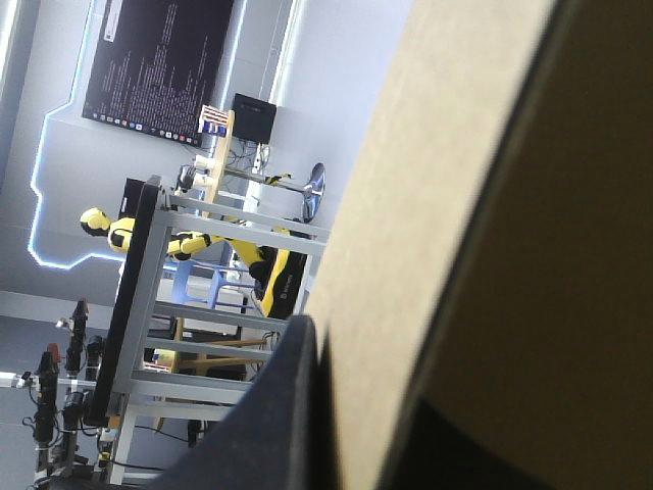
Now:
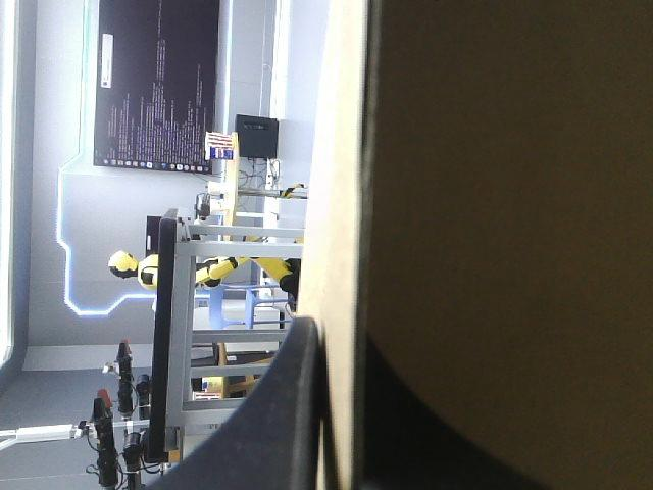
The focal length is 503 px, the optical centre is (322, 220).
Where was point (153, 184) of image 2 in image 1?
[139, 146]
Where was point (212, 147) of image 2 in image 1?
[207, 121]
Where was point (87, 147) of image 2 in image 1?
[78, 97]
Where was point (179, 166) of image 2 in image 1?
[168, 134]
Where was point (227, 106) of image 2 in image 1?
[227, 83]
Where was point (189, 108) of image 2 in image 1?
[189, 78]
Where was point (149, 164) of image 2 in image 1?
[138, 126]
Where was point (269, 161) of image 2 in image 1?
[260, 146]
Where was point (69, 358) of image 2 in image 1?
[23, 307]
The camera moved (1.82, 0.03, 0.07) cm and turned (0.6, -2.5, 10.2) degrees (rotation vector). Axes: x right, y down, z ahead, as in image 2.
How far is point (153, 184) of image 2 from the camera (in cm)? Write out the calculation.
Match in image 1: (139, 146)
Lens distortion: small
Without the rotation = (139, 146) rotated by (-0.6, 2.5, -10.2) degrees = (154, 184)
Parallax in x = 154 - 153 = 1 px, too small to triangulate
Estimated depth ≈ 578.2 cm
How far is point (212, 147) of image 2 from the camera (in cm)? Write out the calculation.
Match in image 1: (207, 121)
Lens distortion: small
Without the rotation = (207, 121) rotated by (-0.6, 2.5, -10.2) degrees = (215, 147)
Parallax in x = 215 - 212 = 3 px, too small to triangulate
Estimated depth ≈ 561.2 cm
